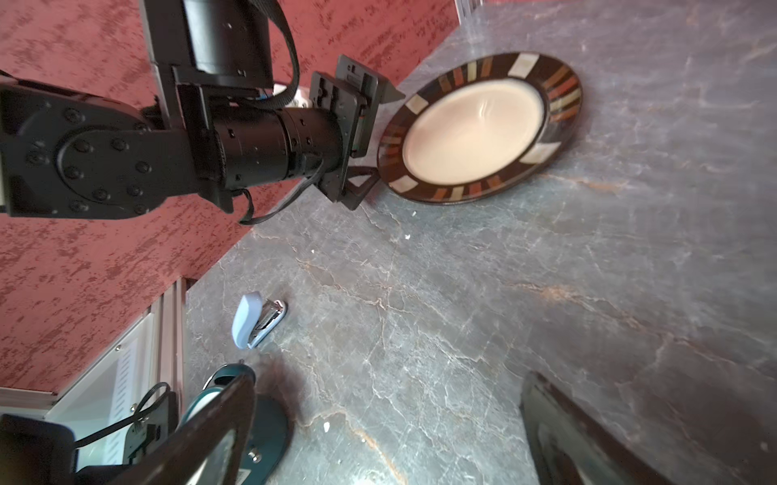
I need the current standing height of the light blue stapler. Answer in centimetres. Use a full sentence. As it sits, the light blue stapler is 4.6 centimeters tall.
